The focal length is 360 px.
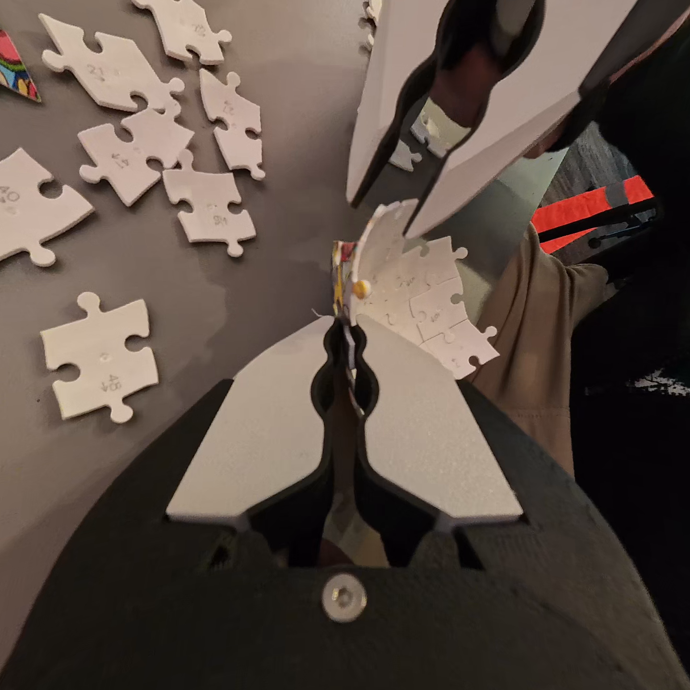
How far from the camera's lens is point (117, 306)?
4.57 inches

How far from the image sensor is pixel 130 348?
0.116 m

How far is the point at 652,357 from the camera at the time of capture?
249mm

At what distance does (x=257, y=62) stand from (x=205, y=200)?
79mm

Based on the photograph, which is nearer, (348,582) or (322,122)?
(348,582)

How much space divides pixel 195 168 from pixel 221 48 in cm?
6.1

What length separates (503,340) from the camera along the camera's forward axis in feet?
1.030

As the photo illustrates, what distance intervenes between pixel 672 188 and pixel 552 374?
17.0 centimetres

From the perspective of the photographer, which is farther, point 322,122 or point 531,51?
point 322,122

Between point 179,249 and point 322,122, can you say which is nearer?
point 179,249

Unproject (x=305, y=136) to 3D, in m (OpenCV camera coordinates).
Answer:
(-0.019, -0.100, 0.174)

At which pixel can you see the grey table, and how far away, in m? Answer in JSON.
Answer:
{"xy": [289, 104], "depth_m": 0.171}

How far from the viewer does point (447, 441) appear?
77 mm

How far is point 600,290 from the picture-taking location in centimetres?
39.7

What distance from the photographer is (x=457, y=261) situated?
0.756 ft

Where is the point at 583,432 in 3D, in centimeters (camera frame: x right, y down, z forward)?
(17.5, 6.4, 26.3)

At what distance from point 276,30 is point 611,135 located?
24.4 centimetres

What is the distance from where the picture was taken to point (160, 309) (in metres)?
0.123
